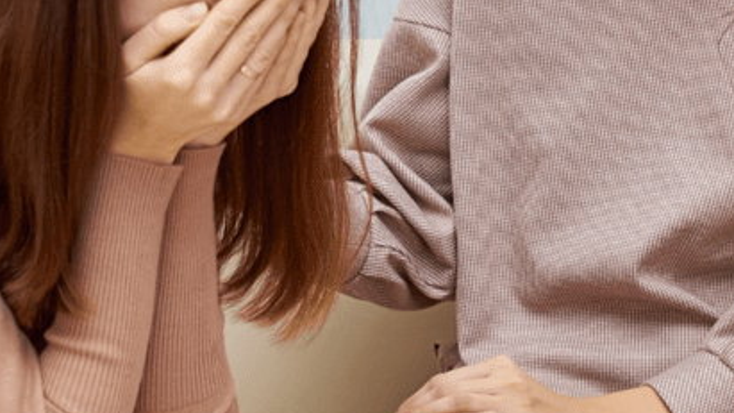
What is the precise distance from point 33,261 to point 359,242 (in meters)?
0.43

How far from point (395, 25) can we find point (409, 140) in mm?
115

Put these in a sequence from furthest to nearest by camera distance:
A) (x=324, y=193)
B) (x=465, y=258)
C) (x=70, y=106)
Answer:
(x=465, y=258)
(x=324, y=193)
(x=70, y=106)

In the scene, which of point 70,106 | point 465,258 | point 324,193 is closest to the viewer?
point 70,106

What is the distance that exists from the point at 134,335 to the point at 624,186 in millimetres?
558

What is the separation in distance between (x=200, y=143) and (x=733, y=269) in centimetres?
58

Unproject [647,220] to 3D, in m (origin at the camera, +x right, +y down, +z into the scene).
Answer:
(0.26, 0.01, 1.38)

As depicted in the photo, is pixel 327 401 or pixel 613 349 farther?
pixel 327 401

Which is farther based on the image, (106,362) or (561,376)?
(561,376)

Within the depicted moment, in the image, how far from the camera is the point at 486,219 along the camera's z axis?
4.73 feet

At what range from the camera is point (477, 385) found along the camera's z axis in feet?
4.27

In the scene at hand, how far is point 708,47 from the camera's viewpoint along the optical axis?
1.38m

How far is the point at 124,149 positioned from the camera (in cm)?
101

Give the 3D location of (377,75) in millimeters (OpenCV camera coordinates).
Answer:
(11, -133, 1499)

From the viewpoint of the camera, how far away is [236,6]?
973 millimetres

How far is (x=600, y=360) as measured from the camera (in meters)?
1.39

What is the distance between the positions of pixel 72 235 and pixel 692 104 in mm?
638

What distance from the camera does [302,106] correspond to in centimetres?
116

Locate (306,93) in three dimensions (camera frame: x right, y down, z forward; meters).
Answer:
(-0.05, -0.09, 1.15)

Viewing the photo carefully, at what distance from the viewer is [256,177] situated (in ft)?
3.91

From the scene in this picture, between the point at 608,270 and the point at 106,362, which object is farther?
the point at 608,270

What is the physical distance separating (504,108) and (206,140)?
1.51 ft

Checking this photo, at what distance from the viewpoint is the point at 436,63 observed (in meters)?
1.45
